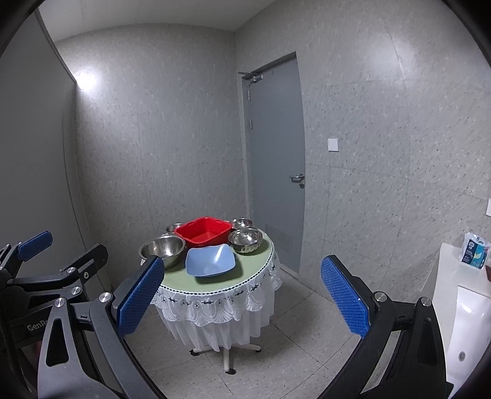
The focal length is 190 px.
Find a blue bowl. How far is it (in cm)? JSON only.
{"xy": [210, 261], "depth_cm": 71.9}
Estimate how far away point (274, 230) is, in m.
2.134
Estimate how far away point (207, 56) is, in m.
1.650
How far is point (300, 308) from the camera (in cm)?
144.3
